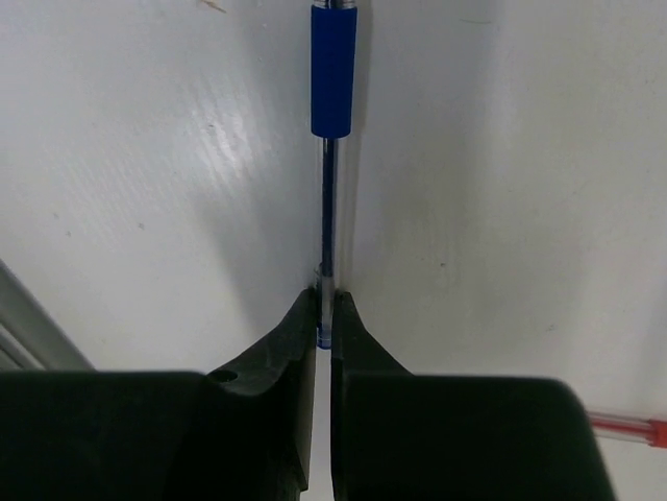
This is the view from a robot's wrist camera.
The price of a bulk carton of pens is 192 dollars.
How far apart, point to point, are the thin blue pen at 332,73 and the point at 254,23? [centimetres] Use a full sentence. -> The distance of the thin blue pen at 332,73 from the point at 254,23 is about 2.3 centimetres.
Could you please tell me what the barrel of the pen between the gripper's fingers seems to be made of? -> It seems to be made of clear plastic.
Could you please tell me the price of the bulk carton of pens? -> The bulk carton of pens costs 192 dollars.
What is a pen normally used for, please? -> Writing or drawing
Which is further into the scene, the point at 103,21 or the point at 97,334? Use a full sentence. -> For the point at 103,21 versus the point at 97,334, the deeper object is the point at 97,334.
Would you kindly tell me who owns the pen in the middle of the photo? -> I'm sorry, but I can't tell who owns it from the photo.
